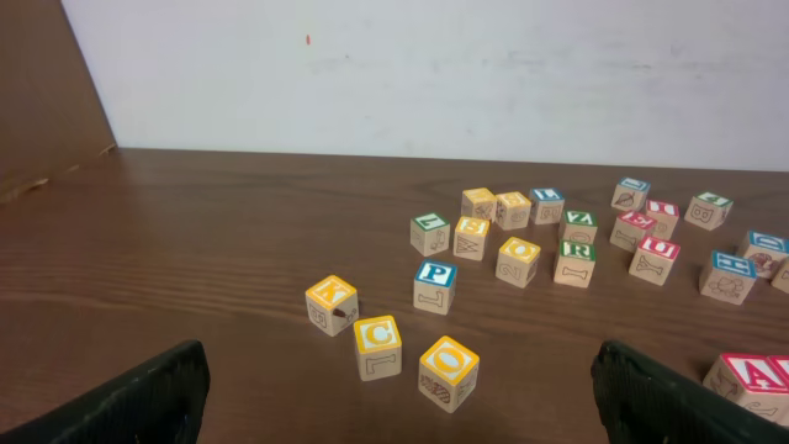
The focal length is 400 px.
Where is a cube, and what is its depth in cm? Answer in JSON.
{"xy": [448, 361], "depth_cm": 25.9}
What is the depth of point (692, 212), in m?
0.451
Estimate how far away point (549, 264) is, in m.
0.392
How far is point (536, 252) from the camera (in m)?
0.360
